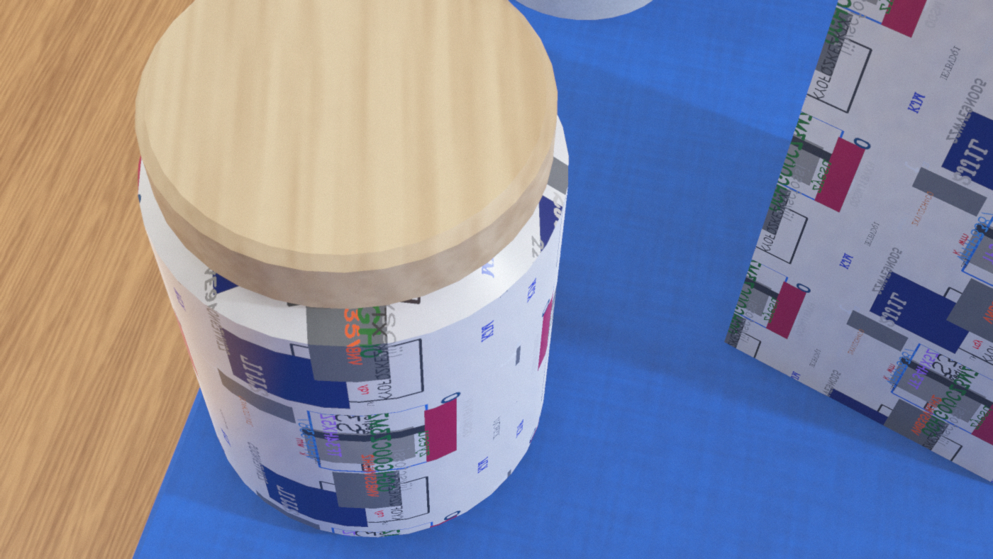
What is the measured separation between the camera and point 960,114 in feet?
0.771

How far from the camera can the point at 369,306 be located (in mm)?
221

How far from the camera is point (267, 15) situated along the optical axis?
0.779 ft

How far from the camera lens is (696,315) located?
0.336 m

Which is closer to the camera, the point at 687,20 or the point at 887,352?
the point at 887,352

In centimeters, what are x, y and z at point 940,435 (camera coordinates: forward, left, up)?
(31.0, -10.3, -3.6)

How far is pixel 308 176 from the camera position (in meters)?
0.219

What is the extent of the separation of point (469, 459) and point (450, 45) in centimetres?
8.9

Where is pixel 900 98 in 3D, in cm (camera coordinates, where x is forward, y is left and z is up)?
(24.0, -7.2, 3.2)

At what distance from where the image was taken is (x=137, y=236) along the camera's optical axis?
4.001ft

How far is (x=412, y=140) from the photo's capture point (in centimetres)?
22.3

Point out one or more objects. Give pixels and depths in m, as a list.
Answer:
- jar [359,245]: 0.211 m

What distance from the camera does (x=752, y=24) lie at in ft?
1.278

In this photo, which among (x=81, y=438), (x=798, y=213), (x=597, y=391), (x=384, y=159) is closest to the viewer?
(x=384, y=159)

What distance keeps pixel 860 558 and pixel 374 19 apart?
6.45 inches

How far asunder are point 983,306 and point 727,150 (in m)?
0.110

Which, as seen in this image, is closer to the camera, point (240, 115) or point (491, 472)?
point (240, 115)

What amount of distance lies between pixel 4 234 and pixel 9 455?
0.734 ft
